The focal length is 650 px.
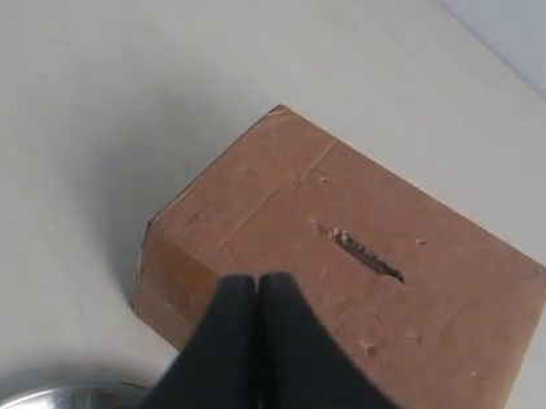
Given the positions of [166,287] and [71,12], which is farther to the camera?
[71,12]

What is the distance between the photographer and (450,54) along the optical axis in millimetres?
673

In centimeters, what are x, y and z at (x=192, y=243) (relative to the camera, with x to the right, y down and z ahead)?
(-4.2, 2.0, 34.1)

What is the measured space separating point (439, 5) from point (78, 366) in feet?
1.798

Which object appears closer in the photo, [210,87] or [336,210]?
[336,210]

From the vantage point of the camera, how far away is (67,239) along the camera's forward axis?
44.4 centimetres

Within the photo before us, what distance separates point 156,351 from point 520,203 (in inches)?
12.97

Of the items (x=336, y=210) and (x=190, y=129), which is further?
(x=190, y=129)

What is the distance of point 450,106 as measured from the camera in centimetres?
62.0

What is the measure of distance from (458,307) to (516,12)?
1.312 feet

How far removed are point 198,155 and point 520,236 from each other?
266mm

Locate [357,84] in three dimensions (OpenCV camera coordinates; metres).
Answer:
(0.080, -0.114, 0.610)

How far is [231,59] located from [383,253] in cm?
29.8

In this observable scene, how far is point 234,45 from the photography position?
1.990 feet

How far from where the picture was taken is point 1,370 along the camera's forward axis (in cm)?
38.6

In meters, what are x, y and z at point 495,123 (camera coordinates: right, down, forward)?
(0.209, -0.077, 0.617)

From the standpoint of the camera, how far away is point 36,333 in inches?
15.84

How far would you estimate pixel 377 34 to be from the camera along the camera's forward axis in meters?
0.666

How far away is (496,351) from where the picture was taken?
0.343 m

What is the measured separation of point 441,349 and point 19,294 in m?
0.257

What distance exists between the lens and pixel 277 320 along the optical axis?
0.324 ft
